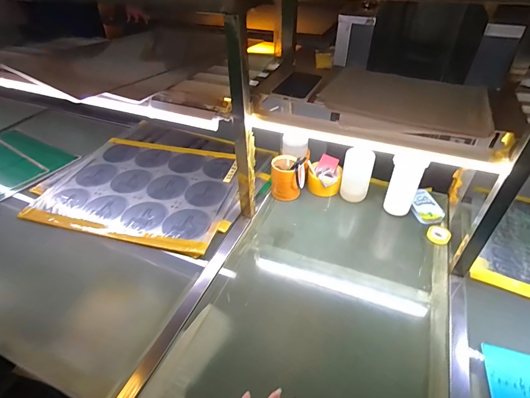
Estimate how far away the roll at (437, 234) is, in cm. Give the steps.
Edge pixels: (426, 235), (451, 235)
Actual size ≈ 6.4 cm
Size in the image = 451 − 426 = 25 px
Focal length ≈ 320 px
Distance = focal length × actual size ÷ size in the image = 320 × 6.4 ÷ 25 = 81.9 cm
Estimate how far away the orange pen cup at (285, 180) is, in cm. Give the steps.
Edge pixels: (285, 154), (285, 201)
Actual size ≈ 13.1 cm
Size in the image = 201 − 154 = 47 px
Distance = focal length × actual size ÷ size in the image = 320 × 13.1 ÷ 47 = 89.2 cm
